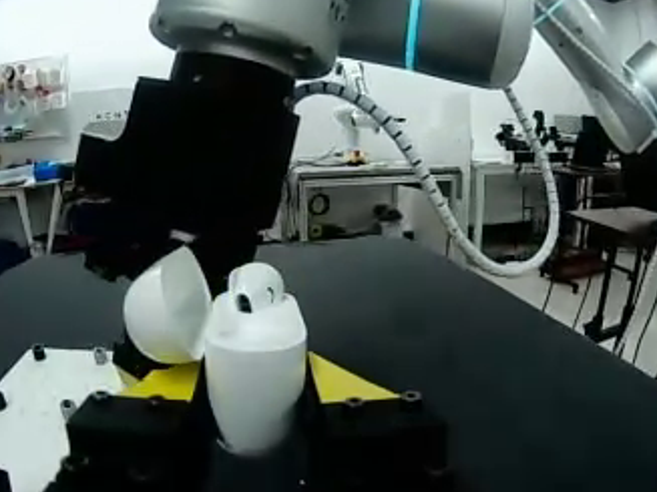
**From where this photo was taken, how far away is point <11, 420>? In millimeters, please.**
211 millimeters.

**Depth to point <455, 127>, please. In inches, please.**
111.2 inches.

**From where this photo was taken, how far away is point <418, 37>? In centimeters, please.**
24.3 centimeters.

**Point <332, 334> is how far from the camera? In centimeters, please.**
40.1 centimeters.

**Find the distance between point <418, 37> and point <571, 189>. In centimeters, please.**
342.5 centimeters.

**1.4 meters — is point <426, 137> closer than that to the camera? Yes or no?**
No.

